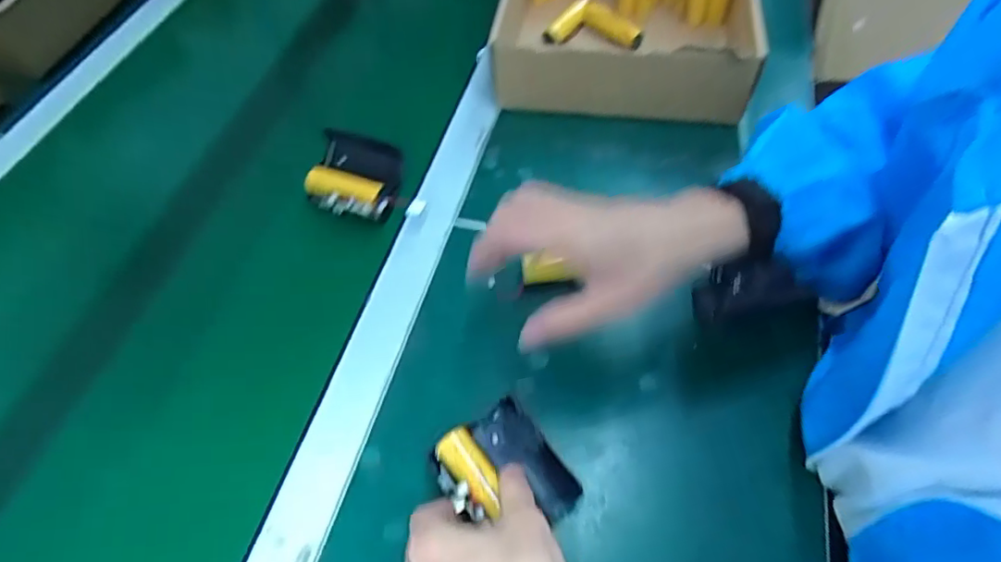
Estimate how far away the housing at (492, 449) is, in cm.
35.7
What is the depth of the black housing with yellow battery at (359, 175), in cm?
50.5
